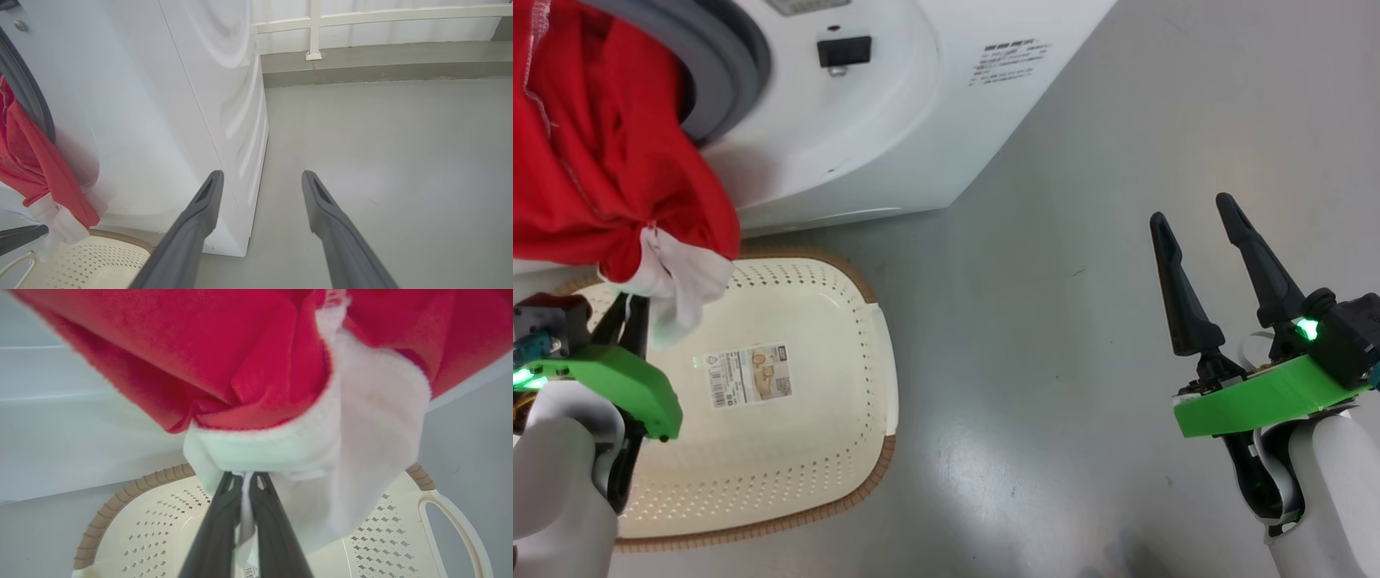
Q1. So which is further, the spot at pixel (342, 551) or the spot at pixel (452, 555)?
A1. The spot at pixel (452, 555)

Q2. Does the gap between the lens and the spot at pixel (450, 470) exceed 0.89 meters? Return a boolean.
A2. False

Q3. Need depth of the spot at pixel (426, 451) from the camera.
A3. Roughly 0.42 meters

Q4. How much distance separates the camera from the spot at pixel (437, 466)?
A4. Roughly 0.41 meters

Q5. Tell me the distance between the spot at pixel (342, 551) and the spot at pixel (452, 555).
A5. Roughly 0.29 meters

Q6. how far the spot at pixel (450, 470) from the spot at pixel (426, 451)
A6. Roughly 0.06 meters

